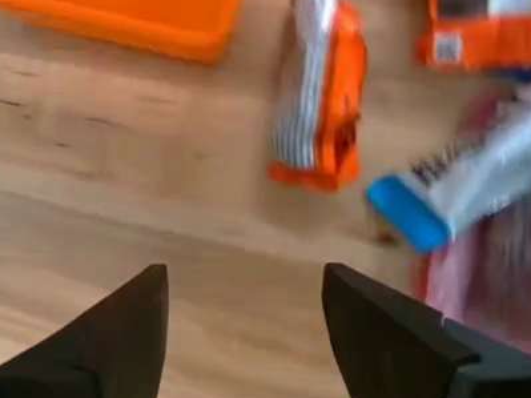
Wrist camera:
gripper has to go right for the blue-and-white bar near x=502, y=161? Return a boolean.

true

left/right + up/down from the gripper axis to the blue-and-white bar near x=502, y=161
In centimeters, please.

right by 8.2cm; up by 2.1cm

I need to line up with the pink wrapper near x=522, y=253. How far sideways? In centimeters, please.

right by 9.8cm

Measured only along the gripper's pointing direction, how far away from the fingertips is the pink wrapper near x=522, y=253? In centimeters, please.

4.0cm

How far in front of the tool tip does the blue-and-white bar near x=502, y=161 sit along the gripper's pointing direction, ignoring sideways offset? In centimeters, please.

3.8cm

